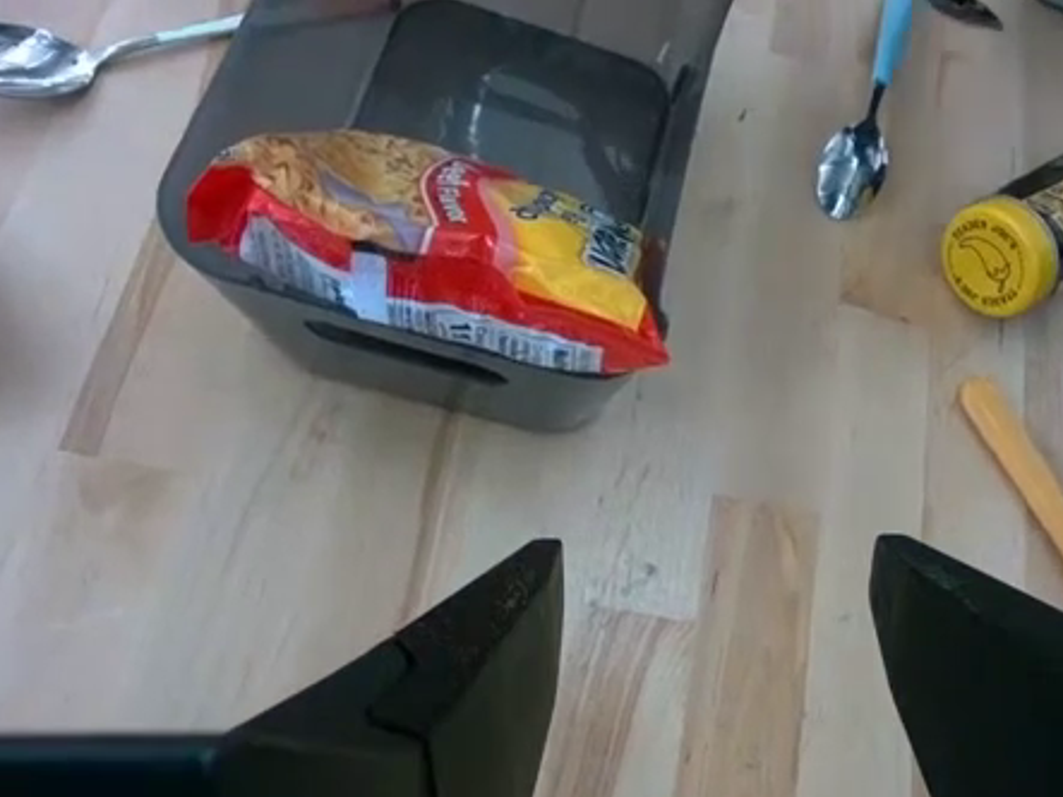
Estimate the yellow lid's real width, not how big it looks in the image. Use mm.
Roughly 48 mm.
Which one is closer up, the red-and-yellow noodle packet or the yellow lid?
The red-and-yellow noodle packet.
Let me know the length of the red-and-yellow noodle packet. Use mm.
Roughly 103 mm.
